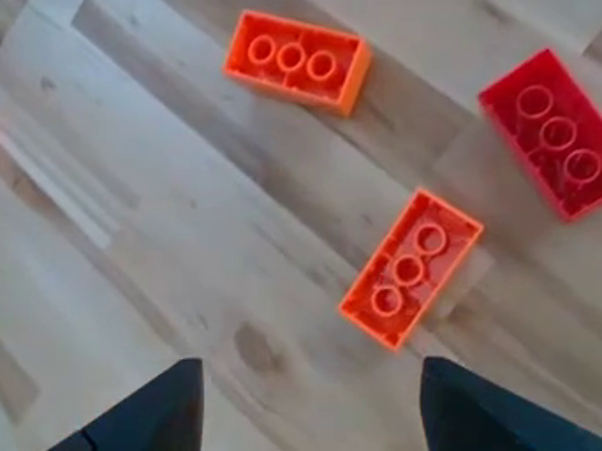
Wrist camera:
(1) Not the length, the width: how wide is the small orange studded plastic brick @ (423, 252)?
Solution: roughly 3.1 cm
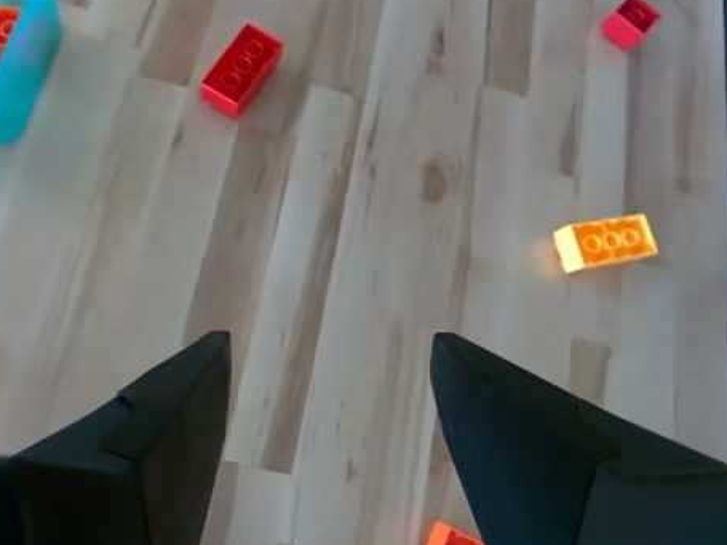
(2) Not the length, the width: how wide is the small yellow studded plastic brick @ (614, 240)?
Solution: roughly 3.3 cm
